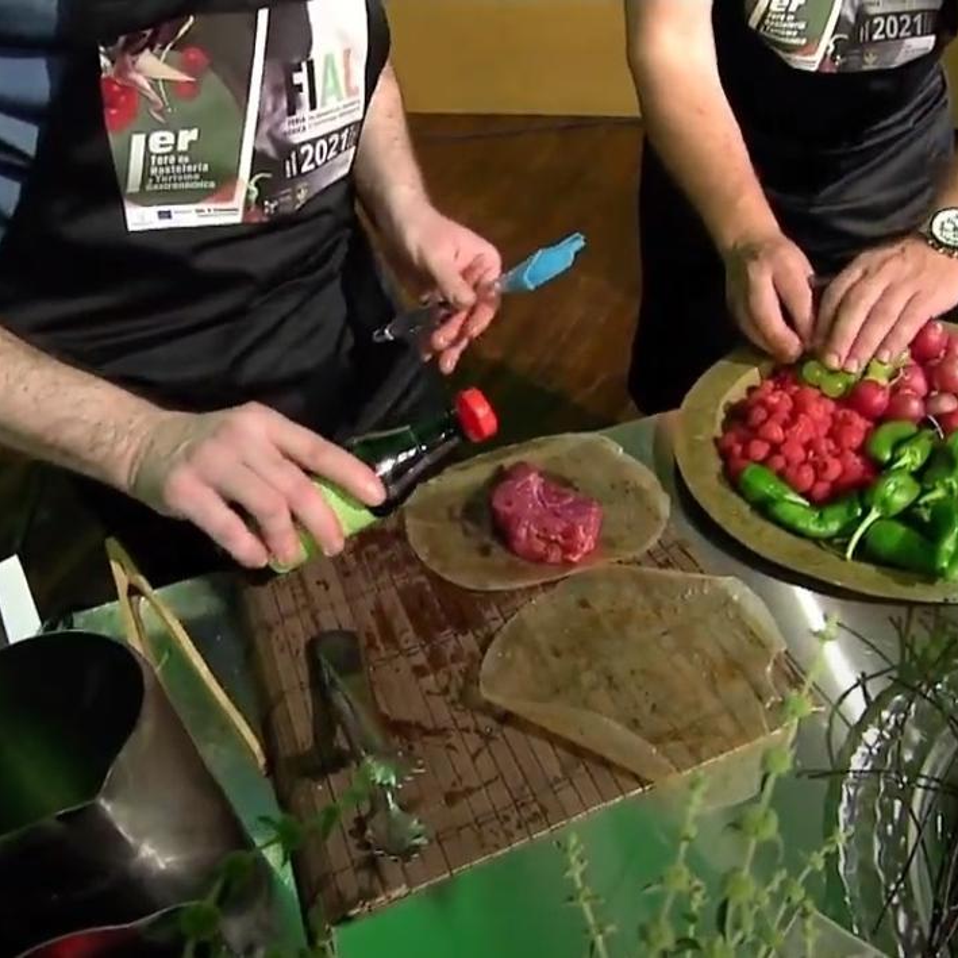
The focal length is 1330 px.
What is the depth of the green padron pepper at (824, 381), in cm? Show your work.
Opposite edges: (799, 370), (850, 388)
True size ≈ 4.5 cm
Size in pixels = √((850 − 799)² + (388 − 370)²) = 54 px
Depth = focal length × true size ÷ size in pixels = 1330 × 4.5 ÷ 54 = 110.8 cm
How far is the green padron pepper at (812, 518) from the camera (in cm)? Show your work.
Opposite edges: (763, 510), (861, 512)
True size ≈ 7.2 cm
Size in pixels = √((861 − 763)² + (512 − 510)²) = 98 px
Depth = focal length × true size ÷ size in pixels = 1330 × 7.2 ÷ 98 = 97.7 cm
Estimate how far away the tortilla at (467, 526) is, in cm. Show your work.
Opposite edges: (411, 546), (658, 478)
True size ≈ 19.5 cm
Size in pixels = √((658 − 411)² + (546 − 478)²) = 256 px
Depth = focal length × true size ÷ size in pixels = 1330 × 19.5 ÷ 256 = 101.3 cm
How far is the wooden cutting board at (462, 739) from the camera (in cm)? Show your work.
Opposite edges: (316, 912), (625, 773)
True size ≈ 21.6 cm
Size in pixels = √((625 − 316)² + (912 − 773)²) = 339 px
Depth = focal length × true size ÷ size in pixels = 1330 × 21.6 ÷ 339 = 84.7 cm
